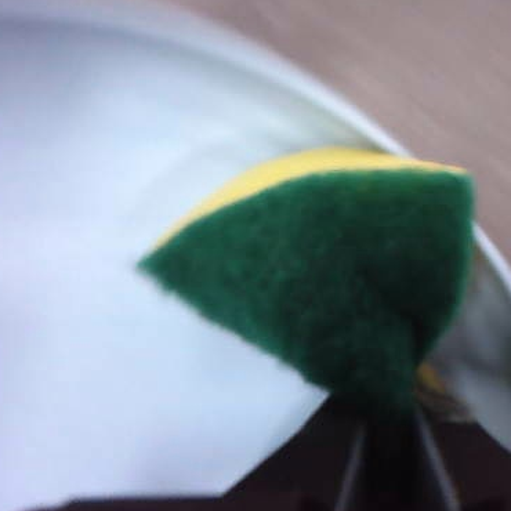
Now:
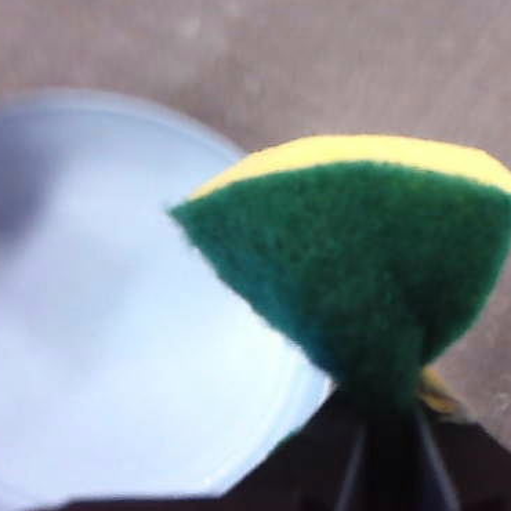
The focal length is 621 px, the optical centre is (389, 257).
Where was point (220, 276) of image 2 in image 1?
moved
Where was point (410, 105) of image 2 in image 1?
[466, 44]
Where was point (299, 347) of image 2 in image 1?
moved
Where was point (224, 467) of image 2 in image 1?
out of view
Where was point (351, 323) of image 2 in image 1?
moved
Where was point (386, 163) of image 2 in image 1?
moved
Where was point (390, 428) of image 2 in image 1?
on the gripper
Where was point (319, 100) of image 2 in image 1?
[354, 34]
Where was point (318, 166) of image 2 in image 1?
moved
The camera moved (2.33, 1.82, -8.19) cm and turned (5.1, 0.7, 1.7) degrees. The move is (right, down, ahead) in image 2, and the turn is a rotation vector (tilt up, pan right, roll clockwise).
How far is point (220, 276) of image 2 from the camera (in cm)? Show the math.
Match in image 1: it moved, so can't triangulate
Depth ≈ 10.1 cm
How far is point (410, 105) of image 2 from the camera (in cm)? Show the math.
Match in image 1: (466, 44)
Lens distortion: small
With the camera's turn undone = (466, 44) rotated by (-5.1, -0.7, -1.7) degrees = (451, 102)
Parallax in x = 451 - 410 = 41 px
Pixels from centre = 451 - 389 = 62 px
Depth = (focal length × move right - pixels from centre × move ahead) / parallax = (621 × 2.33 - 62 × (-8.19)) / 41 = (1446.93 - (-507.78)) / 41 = 1954.71 / 41 = 47.7 cm
